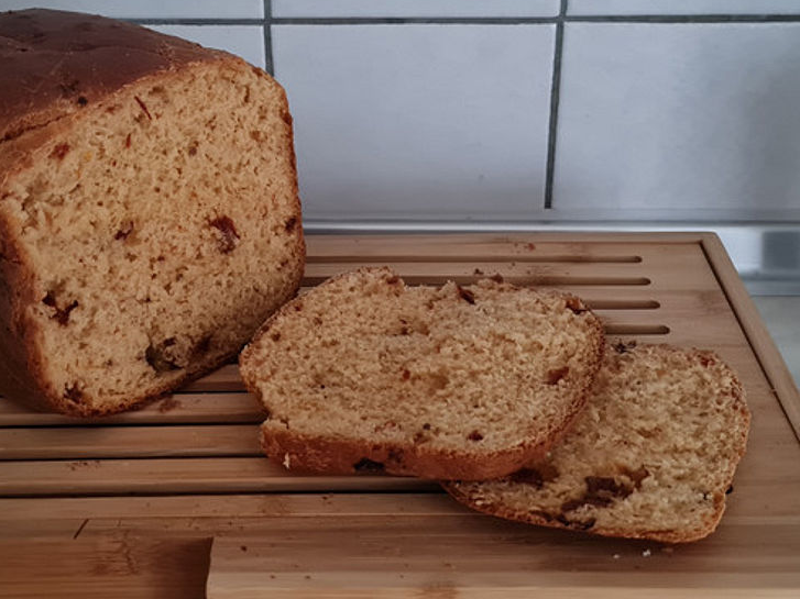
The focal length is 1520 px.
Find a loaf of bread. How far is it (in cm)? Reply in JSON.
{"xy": [80, 204], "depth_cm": 54.0}
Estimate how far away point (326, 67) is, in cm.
66.8
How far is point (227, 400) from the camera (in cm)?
57.4
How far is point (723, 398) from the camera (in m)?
0.55
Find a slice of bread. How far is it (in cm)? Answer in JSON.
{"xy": [422, 377], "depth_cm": 55.5}
